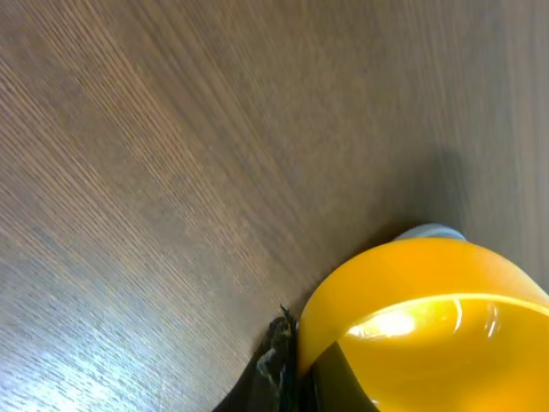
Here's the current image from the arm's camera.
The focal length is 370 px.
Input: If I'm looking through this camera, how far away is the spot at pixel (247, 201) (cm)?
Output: Around 24cm.
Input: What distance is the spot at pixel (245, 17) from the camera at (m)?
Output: The depth is 0.21m.
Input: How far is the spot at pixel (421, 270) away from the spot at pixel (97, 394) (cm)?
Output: Looks like 24cm.
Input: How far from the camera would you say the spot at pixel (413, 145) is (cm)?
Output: 30cm or so.
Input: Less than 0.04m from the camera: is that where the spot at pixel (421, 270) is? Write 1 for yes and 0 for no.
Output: 0
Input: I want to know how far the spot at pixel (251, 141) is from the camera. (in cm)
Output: Approximately 23cm.
